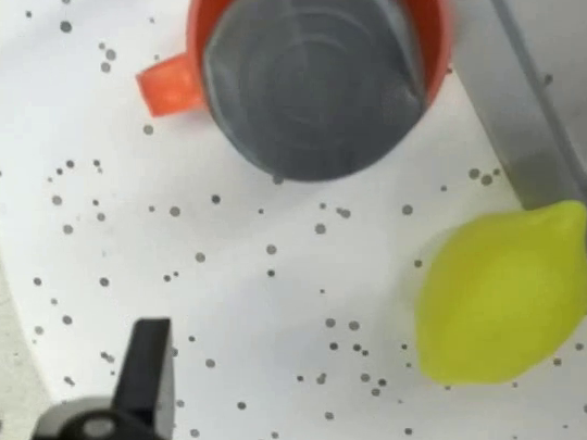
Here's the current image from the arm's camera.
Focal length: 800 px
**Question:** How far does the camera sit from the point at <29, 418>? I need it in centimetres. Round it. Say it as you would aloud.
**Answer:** ninety-one centimetres

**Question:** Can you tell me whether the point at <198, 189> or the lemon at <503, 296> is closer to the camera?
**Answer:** the lemon at <503, 296>

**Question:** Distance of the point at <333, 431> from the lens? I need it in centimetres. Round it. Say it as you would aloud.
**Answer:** twenty-six centimetres

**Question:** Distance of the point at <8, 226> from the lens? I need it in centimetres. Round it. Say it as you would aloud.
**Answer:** twenty-five centimetres

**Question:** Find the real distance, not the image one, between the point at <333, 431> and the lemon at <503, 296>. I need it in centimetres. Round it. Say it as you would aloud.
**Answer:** nine centimetres

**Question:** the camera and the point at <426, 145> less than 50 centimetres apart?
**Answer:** yes

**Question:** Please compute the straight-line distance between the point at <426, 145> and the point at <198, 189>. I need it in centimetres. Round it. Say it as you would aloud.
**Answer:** seven centimetres

